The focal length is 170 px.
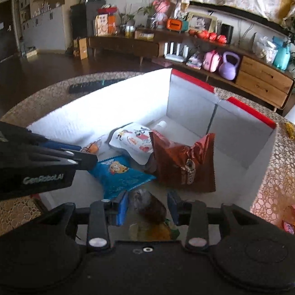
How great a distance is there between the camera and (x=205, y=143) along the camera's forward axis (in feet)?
0.66

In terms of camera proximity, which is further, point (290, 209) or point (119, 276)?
point (290, 209)

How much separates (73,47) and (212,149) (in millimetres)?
2539

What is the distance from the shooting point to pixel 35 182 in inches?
2.72

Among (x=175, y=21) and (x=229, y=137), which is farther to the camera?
(x=175, y=21)

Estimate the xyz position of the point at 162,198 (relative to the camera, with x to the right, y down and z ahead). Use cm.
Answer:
(2.0, 6.7, 21.7)

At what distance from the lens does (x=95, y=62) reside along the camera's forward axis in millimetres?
1873

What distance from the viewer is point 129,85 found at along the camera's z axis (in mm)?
235

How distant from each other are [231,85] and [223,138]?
1380 mm

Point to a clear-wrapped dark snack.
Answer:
(150, 209)

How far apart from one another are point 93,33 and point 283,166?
95.16 inches

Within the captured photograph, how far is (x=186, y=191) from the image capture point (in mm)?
225

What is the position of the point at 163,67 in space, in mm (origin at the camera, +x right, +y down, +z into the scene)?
(171, -874, 1703)

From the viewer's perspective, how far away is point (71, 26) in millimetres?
1972

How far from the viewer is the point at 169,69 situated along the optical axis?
0.894 ft

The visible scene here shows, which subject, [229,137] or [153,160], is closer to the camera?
[153,160]

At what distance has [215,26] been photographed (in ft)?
4.12

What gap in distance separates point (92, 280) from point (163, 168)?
173mm
